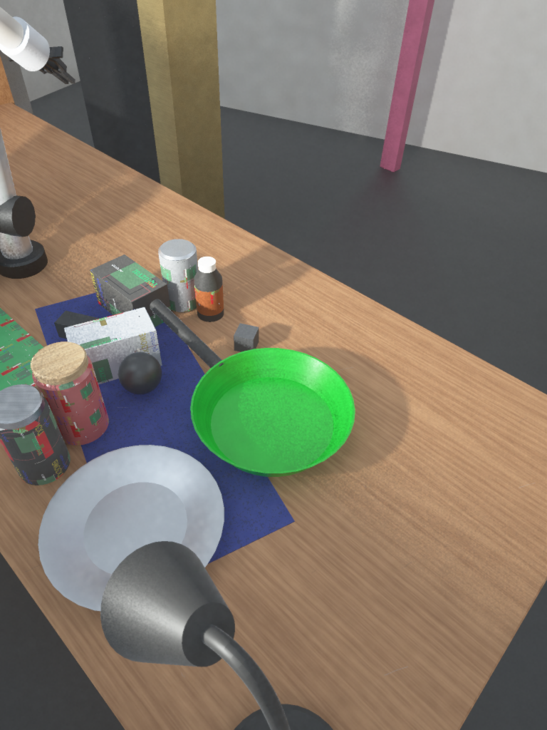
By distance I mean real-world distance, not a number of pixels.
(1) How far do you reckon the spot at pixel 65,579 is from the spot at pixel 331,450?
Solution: 14.4in
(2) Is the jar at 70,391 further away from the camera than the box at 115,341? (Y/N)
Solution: N
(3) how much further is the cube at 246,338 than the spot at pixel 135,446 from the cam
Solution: 6.0in
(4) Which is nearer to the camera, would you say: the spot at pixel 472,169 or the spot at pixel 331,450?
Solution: the spot at pixel 331,450
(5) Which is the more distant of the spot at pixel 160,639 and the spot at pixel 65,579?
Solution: the spot at pixel 65,579
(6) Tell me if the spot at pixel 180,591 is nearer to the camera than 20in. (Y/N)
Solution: Y
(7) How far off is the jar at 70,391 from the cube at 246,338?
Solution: 12.2in
